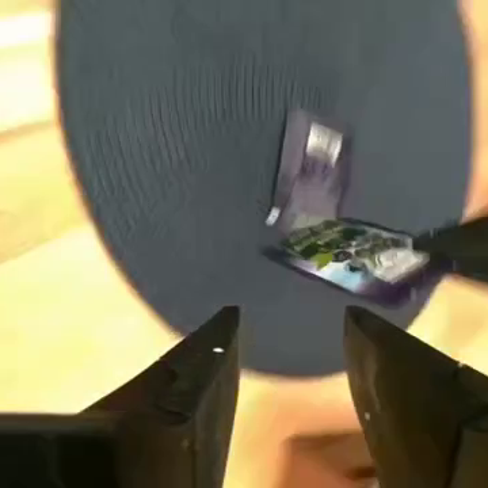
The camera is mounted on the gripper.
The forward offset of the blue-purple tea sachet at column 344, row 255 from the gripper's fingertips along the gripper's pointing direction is 9.6 cm.
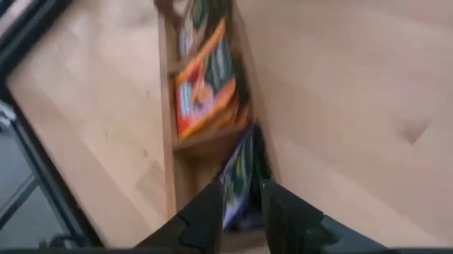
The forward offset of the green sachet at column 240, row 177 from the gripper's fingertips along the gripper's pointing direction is 5.1 cm.
